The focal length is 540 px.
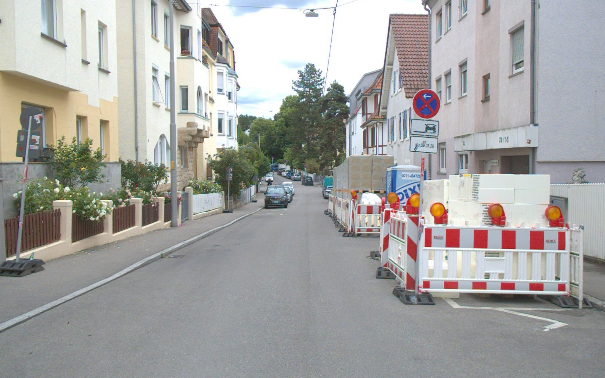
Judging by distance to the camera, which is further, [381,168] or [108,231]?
[381,168]

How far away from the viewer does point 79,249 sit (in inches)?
512

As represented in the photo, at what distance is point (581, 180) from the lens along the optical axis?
42.7ft

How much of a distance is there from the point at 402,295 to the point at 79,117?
13975 mm

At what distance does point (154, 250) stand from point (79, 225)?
1.89 metres

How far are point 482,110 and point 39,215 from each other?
13.8m

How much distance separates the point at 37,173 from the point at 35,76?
257 cm

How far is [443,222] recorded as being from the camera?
9423mm

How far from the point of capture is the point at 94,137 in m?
19.2

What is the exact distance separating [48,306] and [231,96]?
43871 millimetres

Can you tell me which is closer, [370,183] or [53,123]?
[53,123]

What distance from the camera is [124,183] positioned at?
872 inches

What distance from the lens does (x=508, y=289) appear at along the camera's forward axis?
7.55 m

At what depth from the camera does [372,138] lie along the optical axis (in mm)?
49586

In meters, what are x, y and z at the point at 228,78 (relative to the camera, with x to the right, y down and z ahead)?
(-6.77, -9.66, 49.74)

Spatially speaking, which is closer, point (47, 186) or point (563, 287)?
point (563, 287)

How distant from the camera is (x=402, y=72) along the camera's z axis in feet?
101

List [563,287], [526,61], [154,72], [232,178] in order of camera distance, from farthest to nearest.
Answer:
[232,178] → [154,72] → [526,61] → [563,287]

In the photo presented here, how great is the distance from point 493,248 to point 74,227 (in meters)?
9.67

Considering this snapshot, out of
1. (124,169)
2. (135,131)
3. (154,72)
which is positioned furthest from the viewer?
(154,72)

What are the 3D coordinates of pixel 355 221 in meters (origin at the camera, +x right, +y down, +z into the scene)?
(1.74, 1.03, 17.78)

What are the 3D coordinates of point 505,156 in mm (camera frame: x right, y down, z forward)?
(6253, -947, 16548)

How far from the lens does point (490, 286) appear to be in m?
7.60
